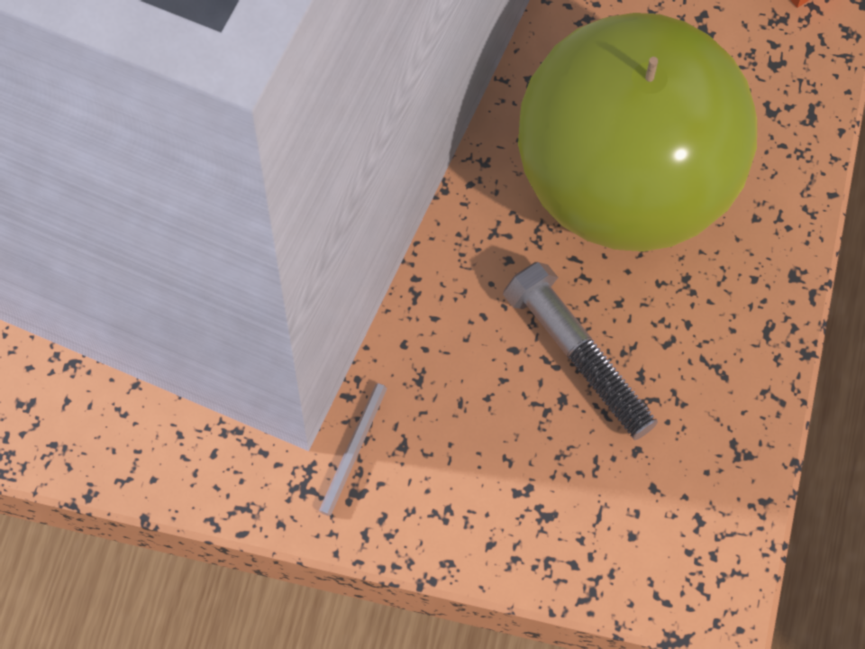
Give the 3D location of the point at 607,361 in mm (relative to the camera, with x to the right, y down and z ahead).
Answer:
(55, 12, 588)

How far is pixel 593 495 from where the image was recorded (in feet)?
1.910

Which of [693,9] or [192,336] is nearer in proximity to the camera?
[192,336]

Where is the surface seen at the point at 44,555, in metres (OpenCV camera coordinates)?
(-0.252, 0.150, 1.226)

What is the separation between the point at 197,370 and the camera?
561mm

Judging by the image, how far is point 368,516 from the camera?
22.80 inches

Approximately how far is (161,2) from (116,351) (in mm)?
135

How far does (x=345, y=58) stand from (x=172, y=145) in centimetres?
4.9

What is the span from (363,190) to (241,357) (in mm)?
60

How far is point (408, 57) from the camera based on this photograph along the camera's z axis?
0.502 meters

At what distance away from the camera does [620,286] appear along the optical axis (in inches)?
23.97

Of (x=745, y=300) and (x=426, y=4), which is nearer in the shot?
(x=426, y=4)

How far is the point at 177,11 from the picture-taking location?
643 mm

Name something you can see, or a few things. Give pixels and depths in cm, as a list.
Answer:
- bolt (578, 346): 58.8 cm

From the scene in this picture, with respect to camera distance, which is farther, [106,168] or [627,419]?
[627,419]

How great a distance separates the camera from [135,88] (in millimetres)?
398

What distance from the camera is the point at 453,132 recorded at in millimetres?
610

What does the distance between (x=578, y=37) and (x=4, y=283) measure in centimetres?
18.9
